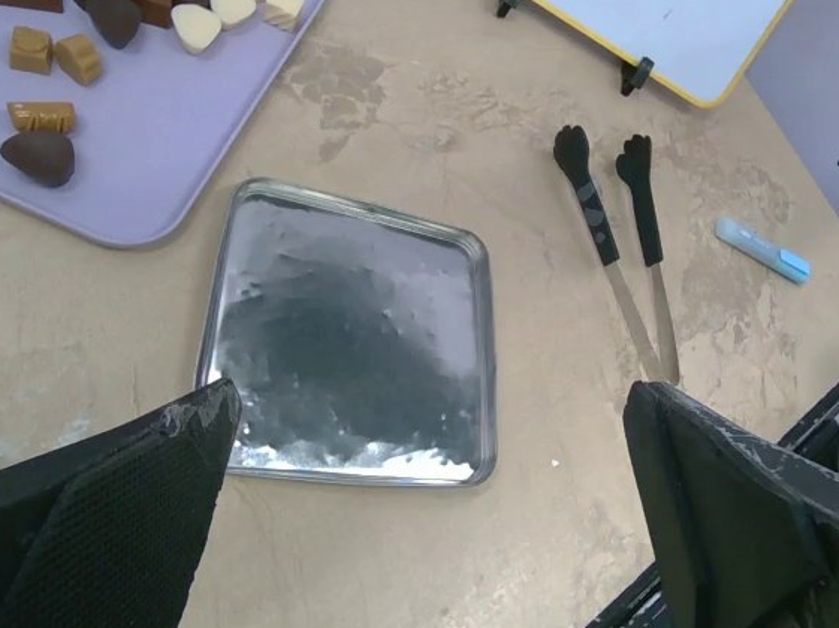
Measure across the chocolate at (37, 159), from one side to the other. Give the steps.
Physical size ≈ 2.9 cm
Edge pixels: (27, 175), (56, 131)
Size in the image = √((56 − 27)² + (175 − 131)²) = 53 px
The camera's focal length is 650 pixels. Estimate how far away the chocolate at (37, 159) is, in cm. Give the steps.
Depth = focal length × physical size ÷ size in the image = 650 × 2.9 ÷ 53 = 35.6 cm
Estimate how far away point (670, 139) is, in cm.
66.5
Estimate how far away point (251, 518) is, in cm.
35.0
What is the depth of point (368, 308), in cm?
42.6
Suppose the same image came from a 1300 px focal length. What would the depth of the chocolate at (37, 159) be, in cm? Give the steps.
Depth = focal length × physical size ÷ size in the image = 1300 × 2.9 ÷ 53 = 71.1 cm
